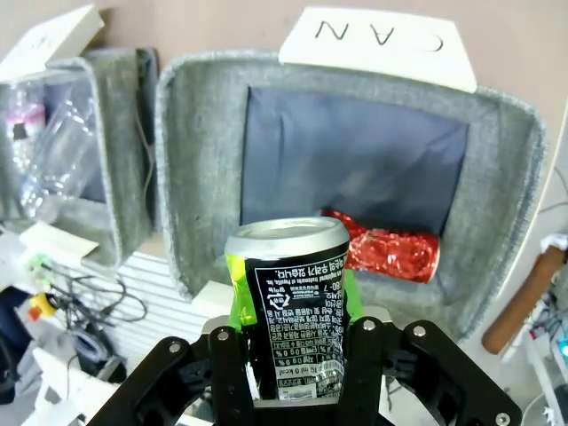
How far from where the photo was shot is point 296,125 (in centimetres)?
29.5

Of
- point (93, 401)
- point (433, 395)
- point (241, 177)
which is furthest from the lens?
point (93, 401)

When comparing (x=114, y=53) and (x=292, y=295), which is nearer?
(x=292, y=295)

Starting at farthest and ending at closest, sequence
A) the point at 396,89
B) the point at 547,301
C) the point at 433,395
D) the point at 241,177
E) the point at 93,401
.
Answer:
the point at 547,301, the point at 93,401, the point at 241,177, the point at 396,89, the point at 433,395

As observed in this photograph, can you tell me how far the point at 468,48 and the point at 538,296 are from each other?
4.769 ft

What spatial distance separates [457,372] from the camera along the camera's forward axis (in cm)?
8.1

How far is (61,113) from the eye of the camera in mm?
312

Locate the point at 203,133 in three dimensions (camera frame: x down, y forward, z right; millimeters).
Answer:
(-78, 284, -73)

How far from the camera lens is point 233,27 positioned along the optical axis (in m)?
0.27

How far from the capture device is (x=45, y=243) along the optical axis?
334 mm

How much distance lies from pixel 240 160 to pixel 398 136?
154 millimetres

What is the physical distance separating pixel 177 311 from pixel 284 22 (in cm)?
57.9

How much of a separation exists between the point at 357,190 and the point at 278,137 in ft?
0.30

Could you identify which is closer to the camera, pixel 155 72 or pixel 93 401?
pixel 155 72

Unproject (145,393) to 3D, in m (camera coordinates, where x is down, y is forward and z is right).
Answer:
(0.052, 0.081, -0.041)

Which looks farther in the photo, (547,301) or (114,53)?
(547,301)

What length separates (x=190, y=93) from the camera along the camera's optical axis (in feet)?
0.81

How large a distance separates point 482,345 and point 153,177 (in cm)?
171.1

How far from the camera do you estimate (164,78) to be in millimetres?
205

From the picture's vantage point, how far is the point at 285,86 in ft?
0.91

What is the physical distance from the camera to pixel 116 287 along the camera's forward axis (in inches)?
25.81

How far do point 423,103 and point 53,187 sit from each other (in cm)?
45.7

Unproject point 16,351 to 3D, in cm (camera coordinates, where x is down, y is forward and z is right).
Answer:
(85.4, 145.8, -173.2)
